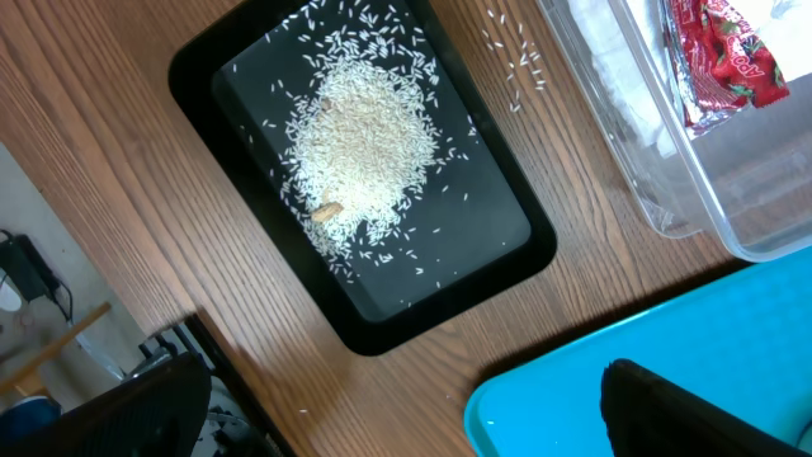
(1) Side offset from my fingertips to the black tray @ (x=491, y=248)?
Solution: Right: 2.8 in
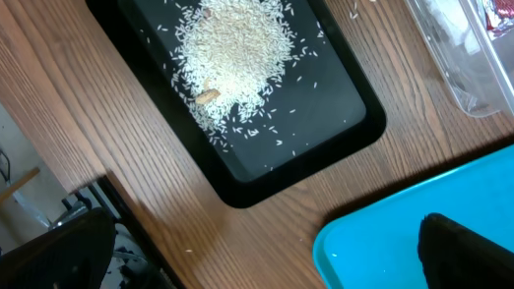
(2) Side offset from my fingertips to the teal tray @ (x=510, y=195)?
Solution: Right: 10.6 in
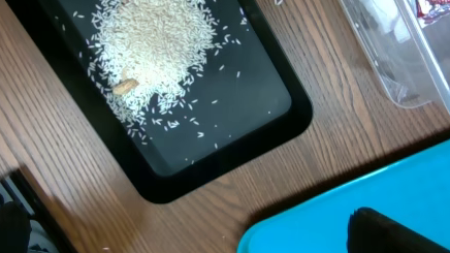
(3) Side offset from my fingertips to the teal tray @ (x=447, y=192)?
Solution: Right: 10.8 in
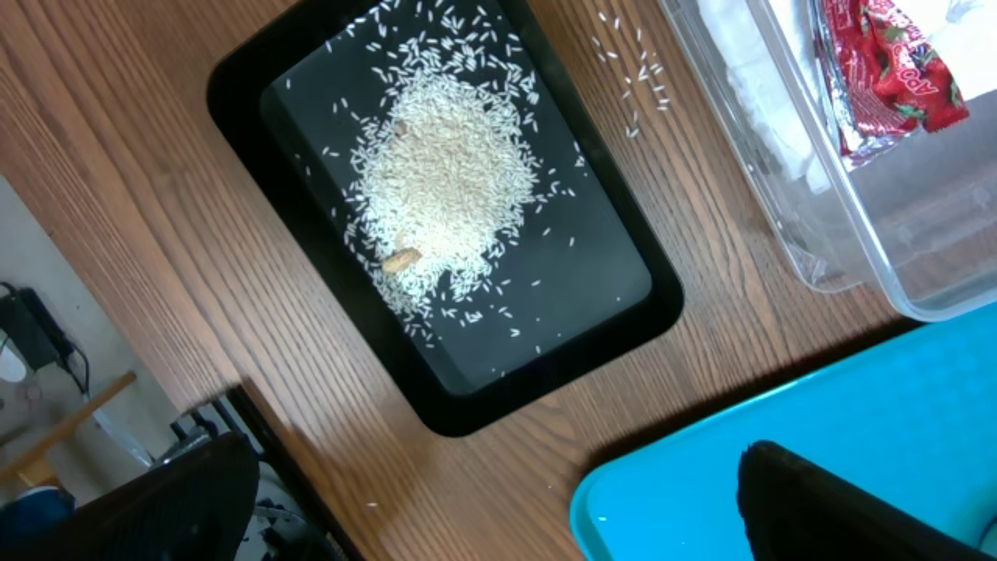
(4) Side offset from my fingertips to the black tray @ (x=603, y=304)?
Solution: Right: 2.8 in
